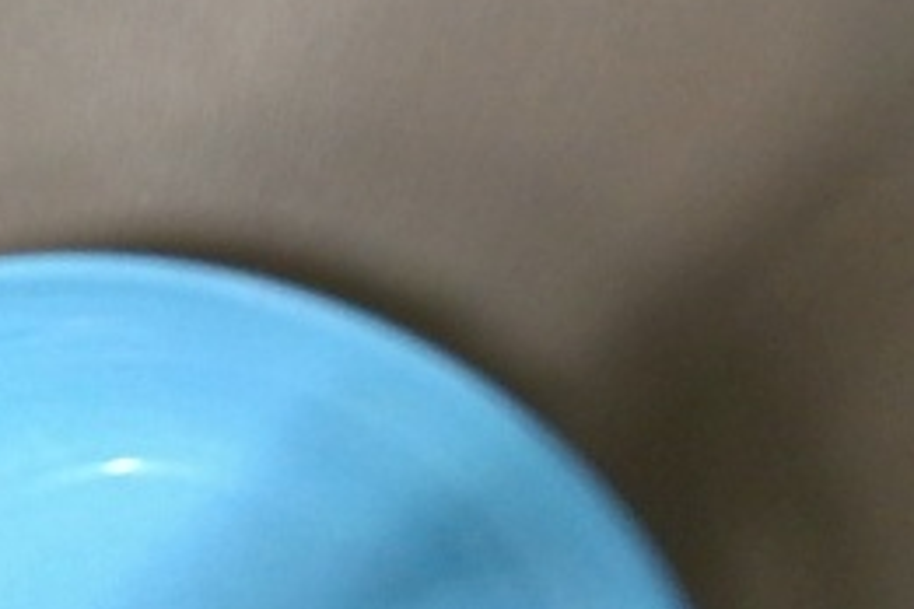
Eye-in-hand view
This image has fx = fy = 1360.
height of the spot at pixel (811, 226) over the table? It's 0.0 cm up.
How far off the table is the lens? It's 21.4 cm up.
